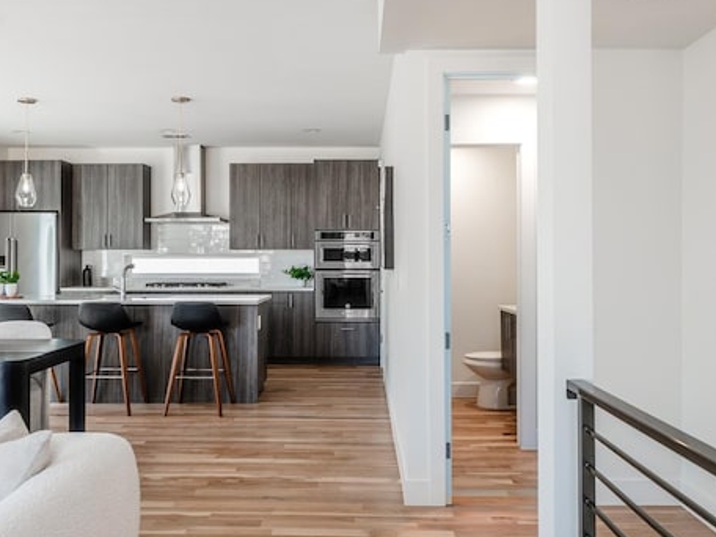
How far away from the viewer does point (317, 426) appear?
4.83 m

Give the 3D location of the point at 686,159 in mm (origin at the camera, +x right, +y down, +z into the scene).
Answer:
(1735, -576, 3340)

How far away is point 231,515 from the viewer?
10.3ft

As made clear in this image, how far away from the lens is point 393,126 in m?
4.63

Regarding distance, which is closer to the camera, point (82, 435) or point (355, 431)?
point (82, 435)

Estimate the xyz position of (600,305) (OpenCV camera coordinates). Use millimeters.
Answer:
(1294, 197, 3380)

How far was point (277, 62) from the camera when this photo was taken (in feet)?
14.6

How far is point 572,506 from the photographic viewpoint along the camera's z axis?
1843mm

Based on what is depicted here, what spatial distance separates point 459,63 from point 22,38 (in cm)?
270

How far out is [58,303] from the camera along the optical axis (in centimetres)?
541

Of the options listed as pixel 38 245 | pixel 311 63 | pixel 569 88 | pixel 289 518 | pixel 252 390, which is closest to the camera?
pixel 569 88

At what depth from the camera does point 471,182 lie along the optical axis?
5957 millimetres

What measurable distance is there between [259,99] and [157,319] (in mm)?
2145

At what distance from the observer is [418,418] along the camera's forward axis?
3.42m

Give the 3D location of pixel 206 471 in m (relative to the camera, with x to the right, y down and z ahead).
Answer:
(-0.91, 1.22, 3.78)

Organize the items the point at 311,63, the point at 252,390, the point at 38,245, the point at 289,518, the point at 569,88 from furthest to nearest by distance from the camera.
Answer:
the point at 38,245 > the point at 252,390 > the point at 311,63 > the point at 289,518 > the point at 569,88

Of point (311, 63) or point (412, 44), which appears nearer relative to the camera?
point (412, 44)

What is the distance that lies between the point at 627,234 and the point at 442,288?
1.03 m

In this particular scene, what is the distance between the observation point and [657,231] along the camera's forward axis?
11.1 ft

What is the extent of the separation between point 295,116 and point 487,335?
2.85 m

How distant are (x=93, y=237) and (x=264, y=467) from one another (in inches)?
189

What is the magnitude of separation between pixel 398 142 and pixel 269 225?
3.77 m

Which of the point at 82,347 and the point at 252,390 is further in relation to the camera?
the point at 252,390
